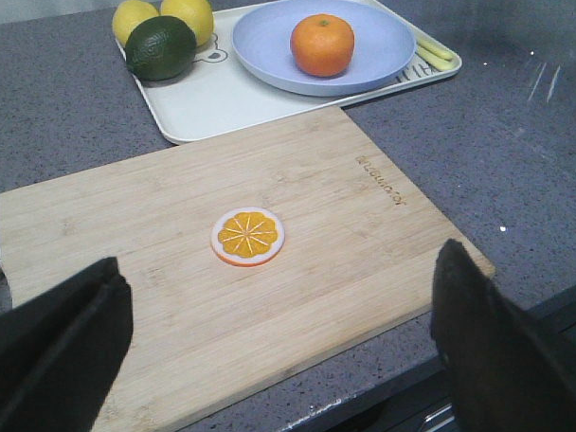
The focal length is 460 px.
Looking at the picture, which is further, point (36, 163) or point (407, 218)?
point (36, 163)

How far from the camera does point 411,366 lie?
311 millimetres

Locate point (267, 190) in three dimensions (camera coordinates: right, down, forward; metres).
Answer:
(-0.018, -0.022, 0.400)

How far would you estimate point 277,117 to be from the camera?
1.610 feet

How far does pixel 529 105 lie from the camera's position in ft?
1.668

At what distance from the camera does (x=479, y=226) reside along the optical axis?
388 mm

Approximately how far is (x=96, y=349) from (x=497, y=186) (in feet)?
1.329

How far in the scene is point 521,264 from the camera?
362 millimetres

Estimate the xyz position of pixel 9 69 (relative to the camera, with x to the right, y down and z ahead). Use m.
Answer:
(-0.329, -0.173, 0.550)

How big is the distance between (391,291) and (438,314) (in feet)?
0.779

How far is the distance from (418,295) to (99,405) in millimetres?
273

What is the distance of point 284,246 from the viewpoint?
35.9 cm

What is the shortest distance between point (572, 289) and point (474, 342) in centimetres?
32.0

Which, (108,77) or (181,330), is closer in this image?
(181,330)

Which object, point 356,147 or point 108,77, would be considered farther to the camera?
point 108,77

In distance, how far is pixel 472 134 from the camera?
473mm

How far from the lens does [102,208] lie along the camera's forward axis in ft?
1.248

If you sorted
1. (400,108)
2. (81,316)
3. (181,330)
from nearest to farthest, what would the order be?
(81,316) < (181,330) < (400,108)

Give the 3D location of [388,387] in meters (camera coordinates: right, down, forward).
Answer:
(0.067, 0.113, 0.314)

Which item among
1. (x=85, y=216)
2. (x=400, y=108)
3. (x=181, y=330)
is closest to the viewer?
(x=181, y=330)

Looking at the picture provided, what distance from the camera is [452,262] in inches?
3.88

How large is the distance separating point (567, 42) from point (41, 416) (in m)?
0.729

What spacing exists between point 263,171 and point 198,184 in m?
0.059
